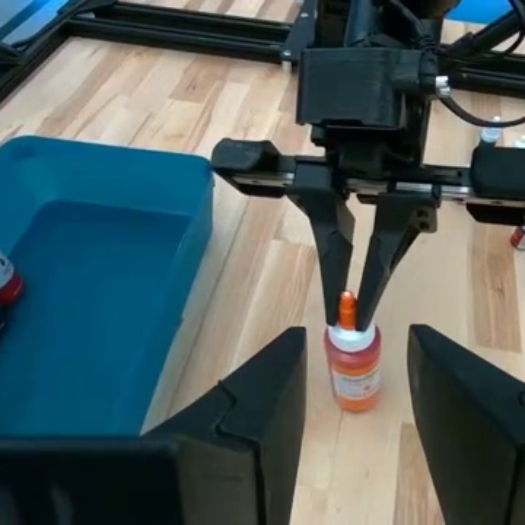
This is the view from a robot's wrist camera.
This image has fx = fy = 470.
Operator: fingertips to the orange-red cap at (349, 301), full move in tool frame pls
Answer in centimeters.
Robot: 0.7 right; 5.3 down; 14.5 forward
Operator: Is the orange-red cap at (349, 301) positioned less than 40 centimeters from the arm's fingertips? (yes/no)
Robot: yes
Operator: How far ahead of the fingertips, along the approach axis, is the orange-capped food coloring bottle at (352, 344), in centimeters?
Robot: 14.2
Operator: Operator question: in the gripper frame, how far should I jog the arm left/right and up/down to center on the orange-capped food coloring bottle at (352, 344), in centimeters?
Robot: 0.9 right; 7.9 down
